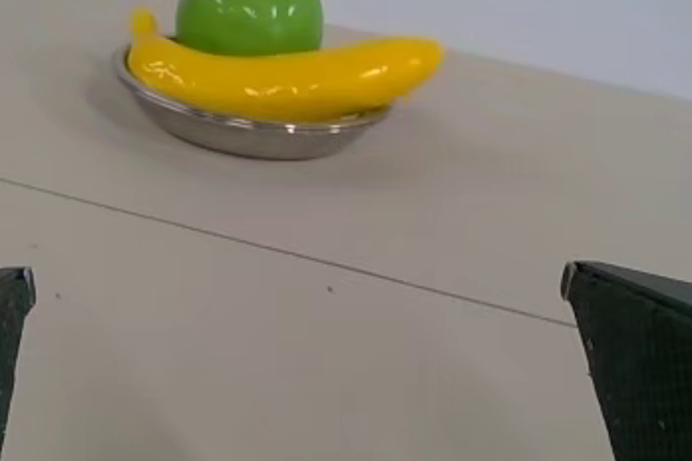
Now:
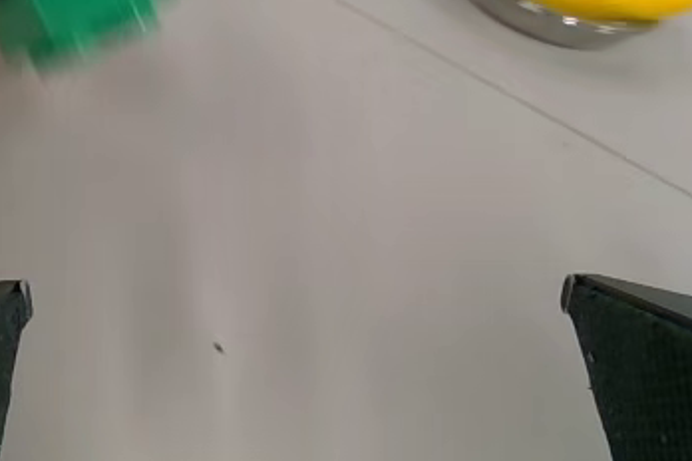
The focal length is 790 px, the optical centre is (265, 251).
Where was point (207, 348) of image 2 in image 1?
out of view
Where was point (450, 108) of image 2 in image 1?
[162, 284]
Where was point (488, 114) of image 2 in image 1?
[218, 277]
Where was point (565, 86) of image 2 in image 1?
[310, 209]
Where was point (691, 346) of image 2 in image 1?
on the gripper
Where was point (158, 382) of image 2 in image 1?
out of view
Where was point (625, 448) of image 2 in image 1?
on the gripper
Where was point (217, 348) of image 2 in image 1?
out of view
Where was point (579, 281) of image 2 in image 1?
on the gripper
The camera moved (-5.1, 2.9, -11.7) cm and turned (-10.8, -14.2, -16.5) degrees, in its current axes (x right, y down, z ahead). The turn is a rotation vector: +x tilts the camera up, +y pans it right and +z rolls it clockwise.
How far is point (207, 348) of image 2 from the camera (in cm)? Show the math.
Same point in image 1: out of view, so can't triangulate
Depth ≈ 22.6 cm
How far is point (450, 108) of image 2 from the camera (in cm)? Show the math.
Same point in image 1: (162, 284)
Lens distortion: small
With the camera's turn undone = (162, 284) rotated by (10.8, 14.2, 16.5) degrees = (373, 133)
Shift in x = 373 - 450 = -77 px
Pixels from centre = 373 - 265 = 108 px
Depth = (focal length · move right - pixels from centre · move ahead) / shift = (790 · (-5.1) - 108 · (-11.7)) / (-77) = (-4029 - (-1263.6)) / (-77) = -2765.4 / (-77) = 35.9 cm
